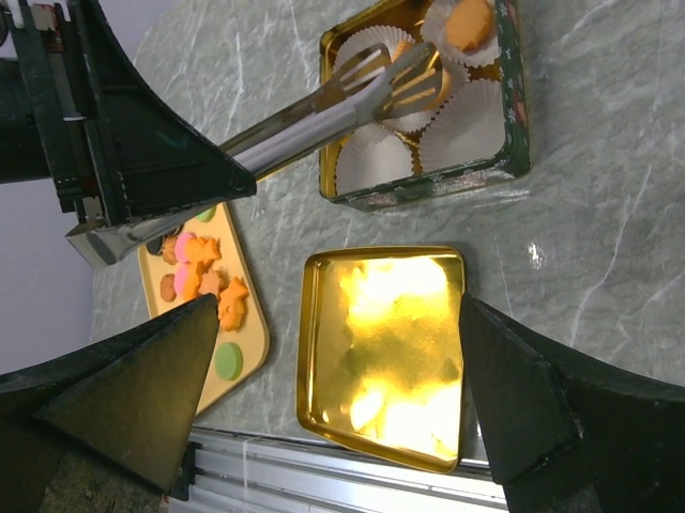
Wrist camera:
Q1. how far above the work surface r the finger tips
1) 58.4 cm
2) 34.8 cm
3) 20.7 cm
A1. 3)

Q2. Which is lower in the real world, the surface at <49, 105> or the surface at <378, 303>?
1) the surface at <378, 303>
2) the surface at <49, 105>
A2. 1)

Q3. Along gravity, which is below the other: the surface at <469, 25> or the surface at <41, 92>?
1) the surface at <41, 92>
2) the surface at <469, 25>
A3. 2)

